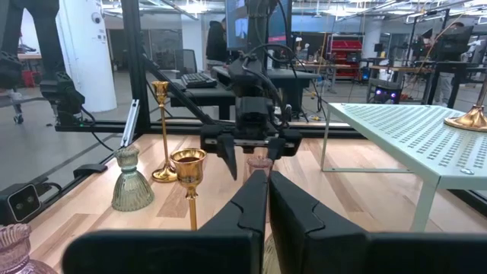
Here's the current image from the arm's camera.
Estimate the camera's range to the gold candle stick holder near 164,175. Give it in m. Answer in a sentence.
Looking through the camera, the gold candle stick holder near 164,175 is about 0.499 m away.

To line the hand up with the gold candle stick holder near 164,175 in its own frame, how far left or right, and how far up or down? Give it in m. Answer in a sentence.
It's 0.174 m to the left and 0.188 m down in the gripper's frame.

